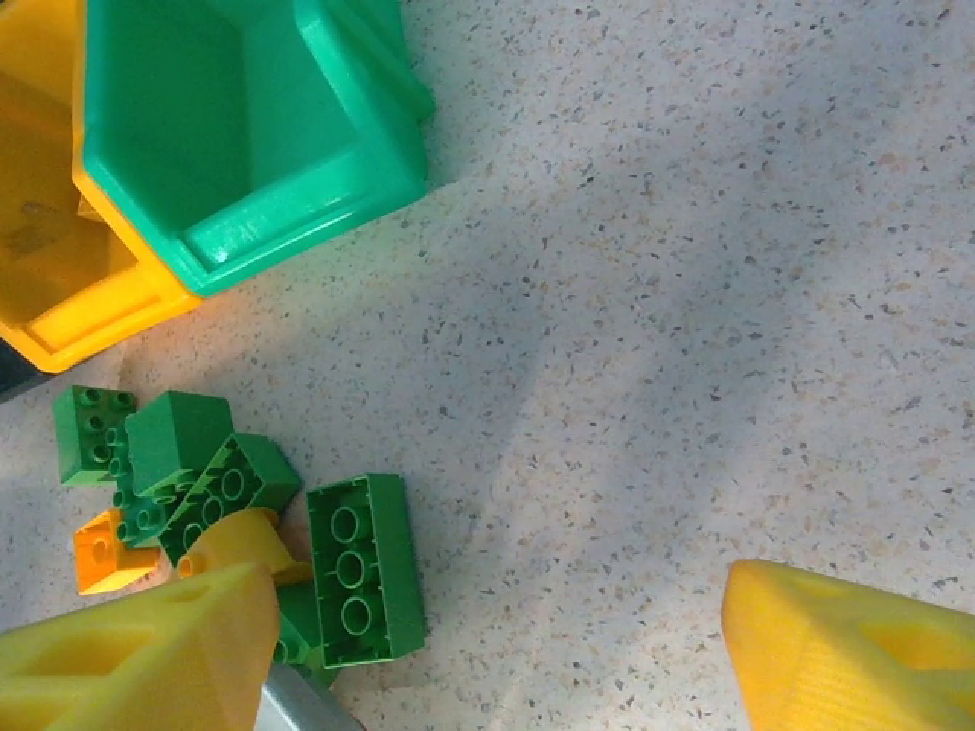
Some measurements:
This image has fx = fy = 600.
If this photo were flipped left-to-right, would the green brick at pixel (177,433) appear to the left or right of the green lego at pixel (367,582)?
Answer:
Right.
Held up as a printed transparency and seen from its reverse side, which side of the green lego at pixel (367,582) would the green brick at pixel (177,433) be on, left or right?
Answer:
Right.
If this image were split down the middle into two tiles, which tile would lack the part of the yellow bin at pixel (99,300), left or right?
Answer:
Right.
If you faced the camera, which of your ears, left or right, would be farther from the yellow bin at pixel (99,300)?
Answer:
Left.
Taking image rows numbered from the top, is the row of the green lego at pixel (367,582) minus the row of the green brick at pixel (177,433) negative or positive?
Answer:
Positive.
